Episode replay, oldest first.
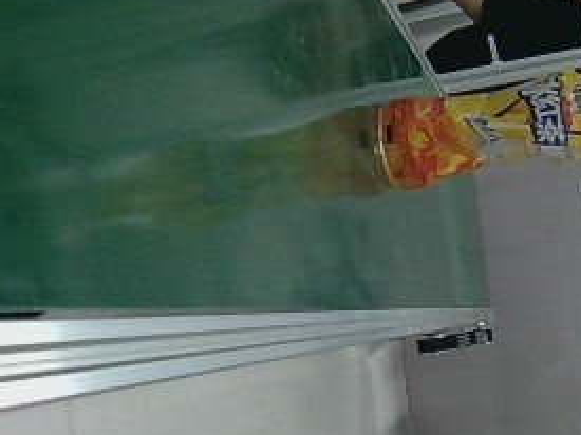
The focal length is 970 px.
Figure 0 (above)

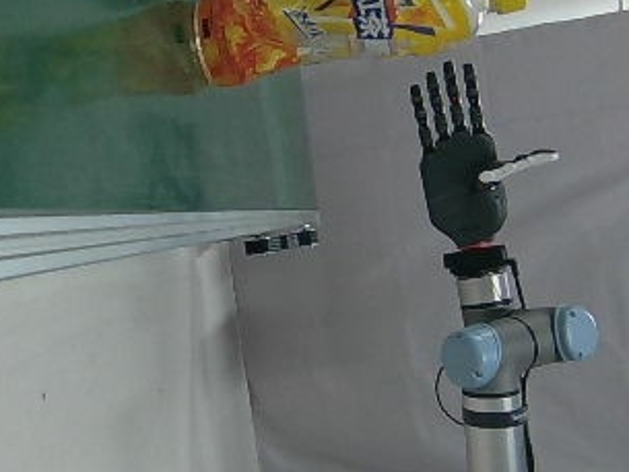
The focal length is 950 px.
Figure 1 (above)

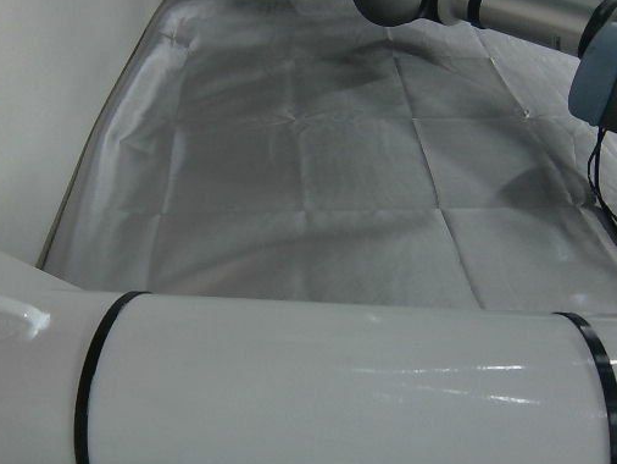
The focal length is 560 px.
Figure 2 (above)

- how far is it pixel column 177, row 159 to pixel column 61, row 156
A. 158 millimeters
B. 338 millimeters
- A
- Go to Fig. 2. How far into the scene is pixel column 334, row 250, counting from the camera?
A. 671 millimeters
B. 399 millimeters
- A
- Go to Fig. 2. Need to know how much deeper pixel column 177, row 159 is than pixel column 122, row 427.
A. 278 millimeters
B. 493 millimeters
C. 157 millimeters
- B
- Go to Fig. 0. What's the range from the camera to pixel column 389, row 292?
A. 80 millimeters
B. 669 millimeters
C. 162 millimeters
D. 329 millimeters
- B
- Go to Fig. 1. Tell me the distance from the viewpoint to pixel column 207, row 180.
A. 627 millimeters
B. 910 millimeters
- A
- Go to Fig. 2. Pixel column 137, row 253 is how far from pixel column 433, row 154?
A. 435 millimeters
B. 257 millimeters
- A
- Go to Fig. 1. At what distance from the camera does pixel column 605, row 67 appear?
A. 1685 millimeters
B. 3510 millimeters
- A
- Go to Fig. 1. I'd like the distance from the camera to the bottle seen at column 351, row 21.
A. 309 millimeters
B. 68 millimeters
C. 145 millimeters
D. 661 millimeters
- D
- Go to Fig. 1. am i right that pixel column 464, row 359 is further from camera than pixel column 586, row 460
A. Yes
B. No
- B
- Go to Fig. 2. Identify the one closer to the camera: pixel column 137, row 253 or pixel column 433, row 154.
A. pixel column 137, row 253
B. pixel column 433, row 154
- A
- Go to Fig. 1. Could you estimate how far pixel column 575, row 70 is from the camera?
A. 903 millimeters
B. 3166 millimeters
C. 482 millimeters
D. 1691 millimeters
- D
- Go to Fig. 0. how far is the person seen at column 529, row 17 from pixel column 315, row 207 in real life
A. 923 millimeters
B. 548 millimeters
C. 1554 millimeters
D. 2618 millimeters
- C
